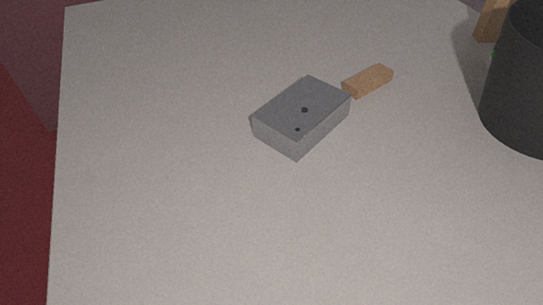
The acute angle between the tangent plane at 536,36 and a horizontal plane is 83°.
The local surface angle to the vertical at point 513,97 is 8°.
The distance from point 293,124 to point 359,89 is 12.0 cm.
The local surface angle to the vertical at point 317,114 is 90°.
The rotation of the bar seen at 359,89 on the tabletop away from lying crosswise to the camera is 37°.
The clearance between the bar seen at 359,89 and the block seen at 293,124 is 3.0 cm.
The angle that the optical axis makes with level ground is 47°.
